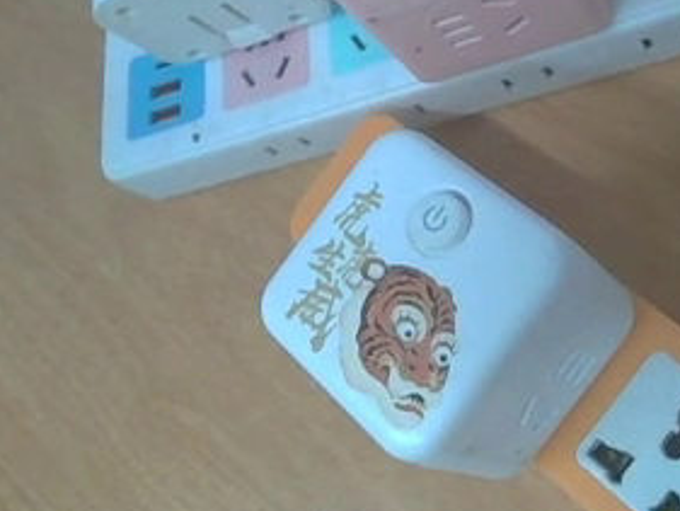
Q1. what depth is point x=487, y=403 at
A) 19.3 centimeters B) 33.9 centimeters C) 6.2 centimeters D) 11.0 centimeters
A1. A

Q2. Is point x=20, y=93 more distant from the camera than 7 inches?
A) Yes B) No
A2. A

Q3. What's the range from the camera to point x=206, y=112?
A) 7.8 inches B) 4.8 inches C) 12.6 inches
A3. C

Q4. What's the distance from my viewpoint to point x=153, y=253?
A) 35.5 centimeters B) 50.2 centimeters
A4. A

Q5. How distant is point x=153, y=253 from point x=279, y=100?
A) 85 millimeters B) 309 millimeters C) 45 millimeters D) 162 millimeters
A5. A

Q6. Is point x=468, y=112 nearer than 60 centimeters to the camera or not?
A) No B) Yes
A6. B

